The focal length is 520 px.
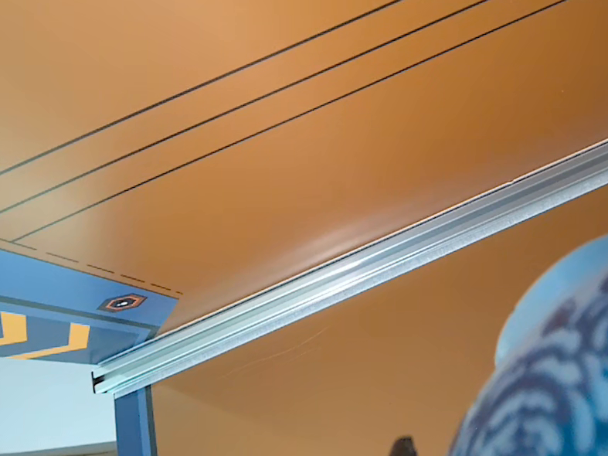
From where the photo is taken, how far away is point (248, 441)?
75.8 cm

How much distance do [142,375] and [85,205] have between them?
0.40m

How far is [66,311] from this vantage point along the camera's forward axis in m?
0.65

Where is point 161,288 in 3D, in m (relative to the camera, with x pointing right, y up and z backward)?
(-0.149, -0.060, -0.667)

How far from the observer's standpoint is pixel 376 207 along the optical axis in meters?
0.62

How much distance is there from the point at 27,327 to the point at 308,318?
30.8 centimetres

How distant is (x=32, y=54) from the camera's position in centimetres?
33.3

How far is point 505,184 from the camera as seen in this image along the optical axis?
0.66 meters

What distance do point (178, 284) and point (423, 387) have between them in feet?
1.05

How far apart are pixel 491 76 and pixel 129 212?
1.097ft

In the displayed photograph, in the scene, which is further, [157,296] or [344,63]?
[157,296]

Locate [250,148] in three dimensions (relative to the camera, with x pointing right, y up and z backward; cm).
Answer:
(-4.0, 6.4, -45.9)

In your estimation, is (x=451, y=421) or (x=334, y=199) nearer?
(x=334, y=199)

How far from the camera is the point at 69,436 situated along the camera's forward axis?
226.0 centimetres

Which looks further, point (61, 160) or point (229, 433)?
point (229, 433)

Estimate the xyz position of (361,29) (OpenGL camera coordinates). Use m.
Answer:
(0.040, 0.130, -0.358)

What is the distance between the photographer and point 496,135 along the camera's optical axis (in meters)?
0.53

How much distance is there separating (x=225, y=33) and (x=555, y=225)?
0.52 meters

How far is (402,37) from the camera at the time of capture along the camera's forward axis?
0.37m

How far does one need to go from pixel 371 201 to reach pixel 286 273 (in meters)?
0.18

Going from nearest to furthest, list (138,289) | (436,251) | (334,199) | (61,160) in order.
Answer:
1. (61,160)
2. (334,199)
3. (138,289)
4. (436,251)

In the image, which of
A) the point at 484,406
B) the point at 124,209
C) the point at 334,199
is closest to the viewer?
the point at 484,406

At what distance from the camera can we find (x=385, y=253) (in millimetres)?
721
